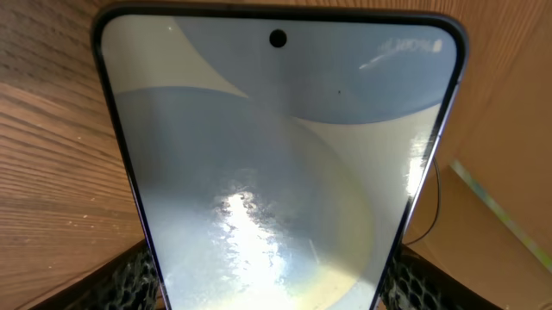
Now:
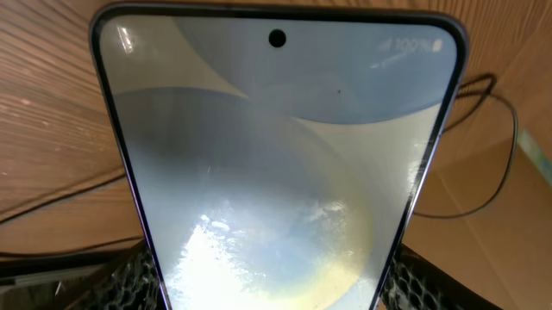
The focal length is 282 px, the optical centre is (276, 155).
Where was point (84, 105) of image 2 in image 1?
[121, 211]
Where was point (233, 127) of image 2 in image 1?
moved
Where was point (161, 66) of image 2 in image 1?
moved
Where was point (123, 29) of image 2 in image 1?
moved
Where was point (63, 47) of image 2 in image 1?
[119, 182]
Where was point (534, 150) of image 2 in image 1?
[466, 175]
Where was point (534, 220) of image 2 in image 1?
[478, 234]
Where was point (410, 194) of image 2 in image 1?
moved
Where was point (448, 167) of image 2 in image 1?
hidden
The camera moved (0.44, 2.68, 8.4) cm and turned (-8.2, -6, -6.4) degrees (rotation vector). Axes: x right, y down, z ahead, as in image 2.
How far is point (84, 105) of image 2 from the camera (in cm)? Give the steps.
Same point in image 1: (121, 211)
Lens distortion: small
Corrected for the turn = (121, 211) rotated by (8.2, 6, 6.4) degrees = (157, 153)
Parallax in x = 157 - 84 = 73 px
Pixels from centre = 157 - 276 = -119 px
Depth = (focal length · move right - pixels from centre · move ahead) / parallax = (282 · 0.44 - (-119) · 8.4) / 73 = (124.08 - (-999.6)) / 73 = 1123.68 / 73 = 15.4 cm
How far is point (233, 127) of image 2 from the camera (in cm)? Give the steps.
Same point in image 1: it moved, so can't triangulate
Depth ≈ 6.7 cm
